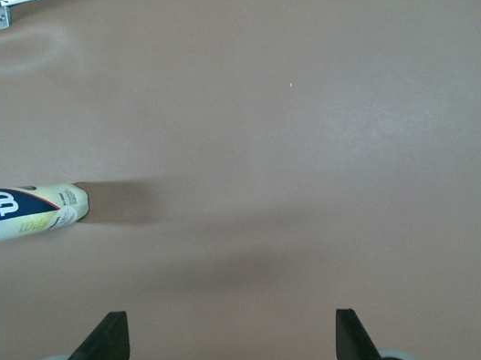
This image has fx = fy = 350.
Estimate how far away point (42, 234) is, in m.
0.652
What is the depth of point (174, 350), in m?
0.626
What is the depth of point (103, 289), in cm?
64.0
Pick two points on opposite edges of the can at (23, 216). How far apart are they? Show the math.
Actual size ~ 6.8 cm
Edge pixels: (22, 187), (25, 234)
Size in the image = sqrt((25 - 22)**2 + (234 - 187)**2) = 47 px
